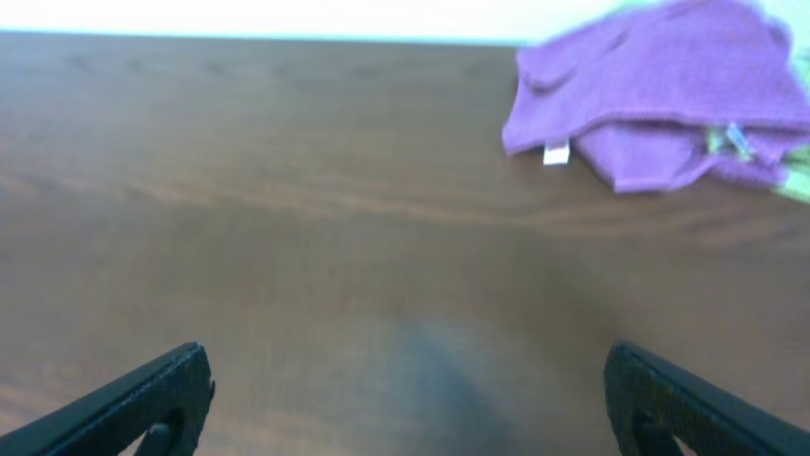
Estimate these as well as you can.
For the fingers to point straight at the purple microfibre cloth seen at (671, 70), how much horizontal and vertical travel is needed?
right 21.1 cm, then up 5.0 cm
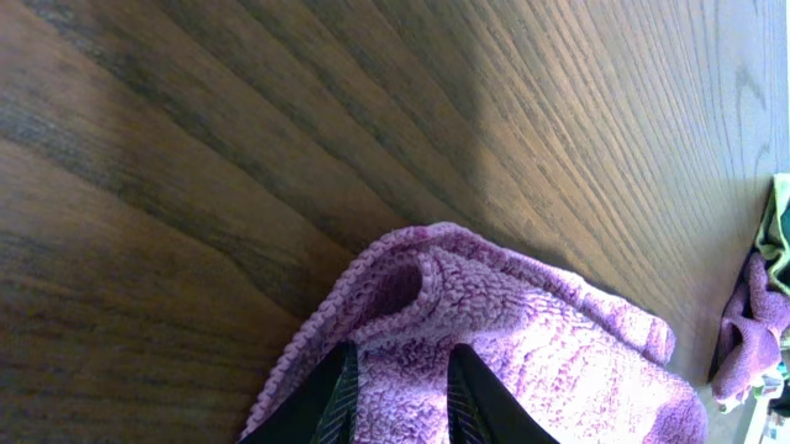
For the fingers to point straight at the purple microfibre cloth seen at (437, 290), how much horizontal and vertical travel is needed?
right 1.1 cm, then up 1.4 cm
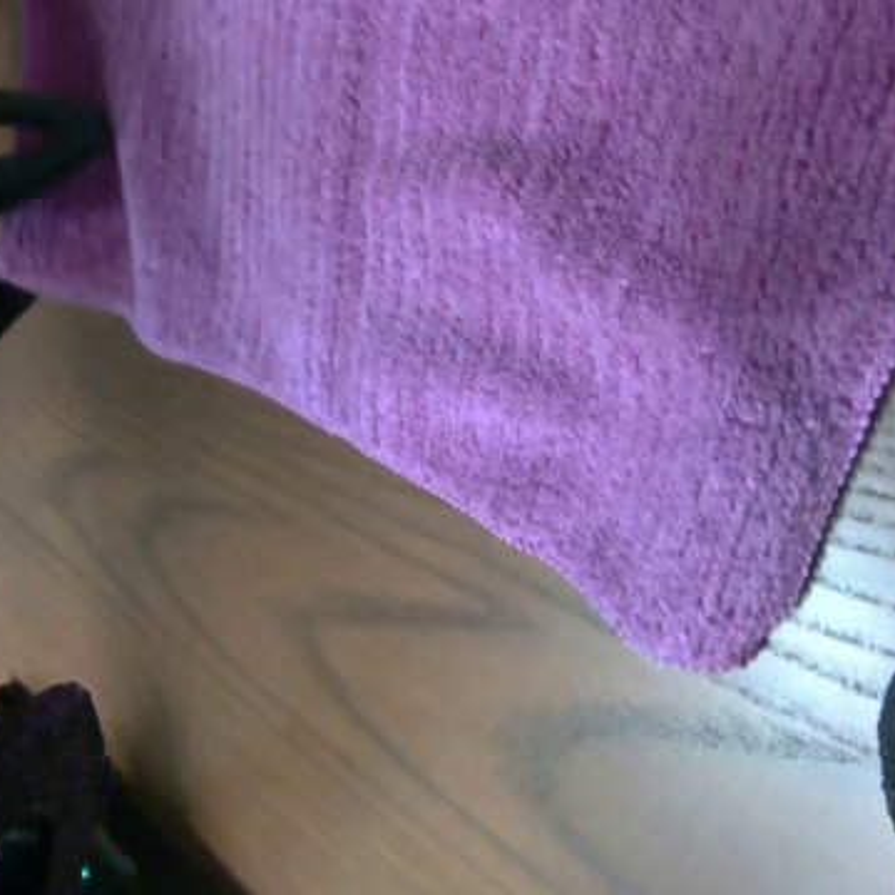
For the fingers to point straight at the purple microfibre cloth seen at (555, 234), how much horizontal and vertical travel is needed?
right 1.6 cm, then up 4.1 cm
